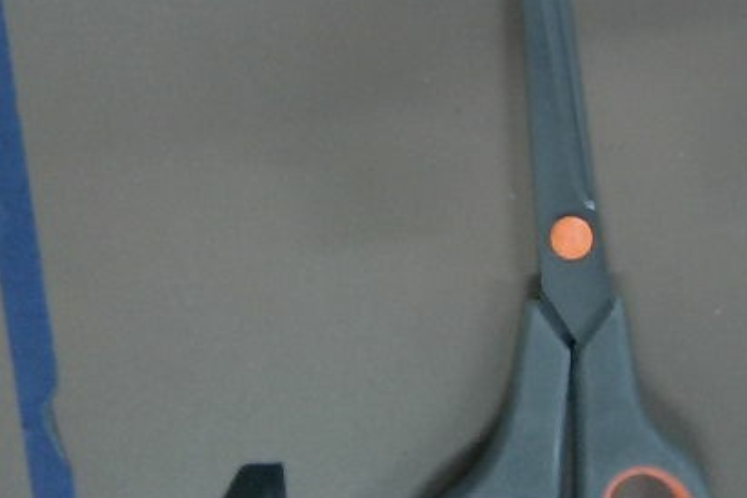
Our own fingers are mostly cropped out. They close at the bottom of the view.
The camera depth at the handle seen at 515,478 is 198 mm.
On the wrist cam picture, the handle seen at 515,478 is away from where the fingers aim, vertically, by 18 mm down.
